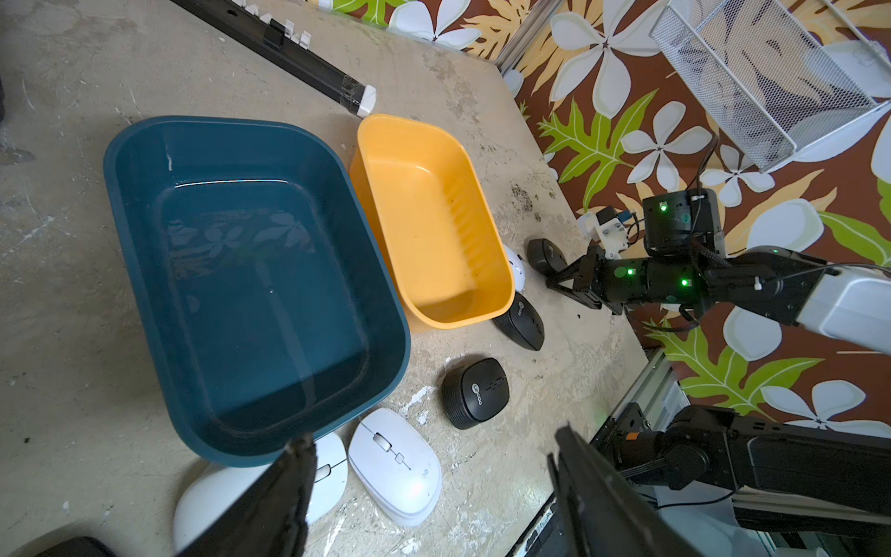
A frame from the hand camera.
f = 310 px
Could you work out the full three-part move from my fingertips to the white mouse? Left 0.042 m, then down 0.167 m, then forward 0.105 m.
